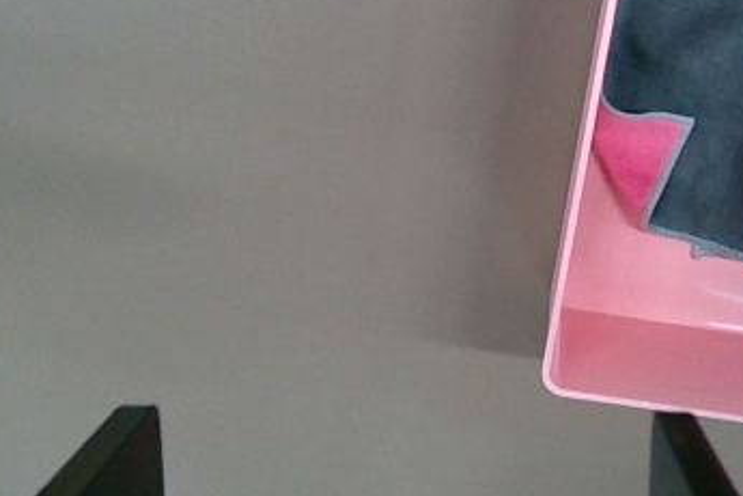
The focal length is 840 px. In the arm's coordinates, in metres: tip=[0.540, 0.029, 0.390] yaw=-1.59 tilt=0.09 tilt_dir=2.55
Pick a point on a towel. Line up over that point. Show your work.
Towel: at (735, 20)
Where the gripper would land: (478, 102)
Offset right in the image ≈ 0.158 m
Offset up in the image ≈ 0.054 m
Image right, in the arm's axes = (cos(yaw), sin(yaw)) = (cos(-1.59), sin(-1.59)) = (-0.019, -1.000)
Image up, in the arm's axes = (-sin(yaw), cos(yaw)) = (1.000, -0.019)
Move = offset right × image right + offset up × image up = 0.158 × (-0.019, -1.000) + 0.054 × (1.000, -0.019) = (0.051, -0.159) m
Goal = tip + move = (0.540, 0.029) + (0.051, -0.159) = (0.591, -0.130) m
Distance to move = √(0.051² + (-0.159)²) = 0.167 m
Lined up before the move (within 0.02 m)? 0.167 ≥ 0.02, so no
